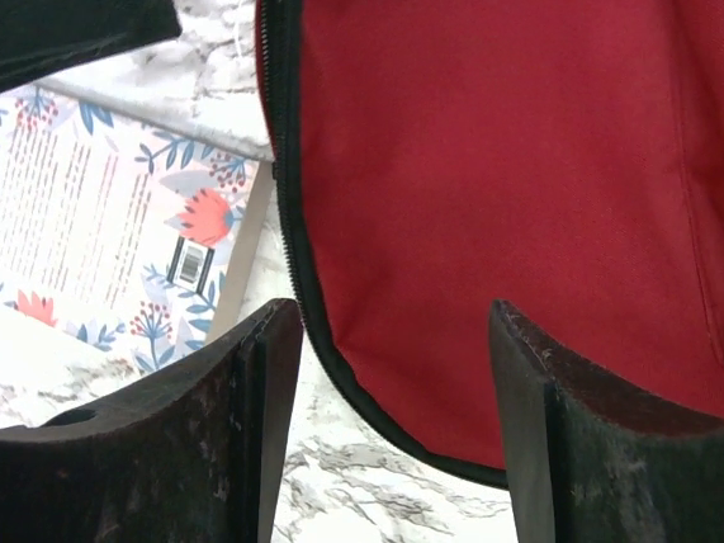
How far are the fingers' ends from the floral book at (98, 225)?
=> I'd put it at 23.2 centimetres.
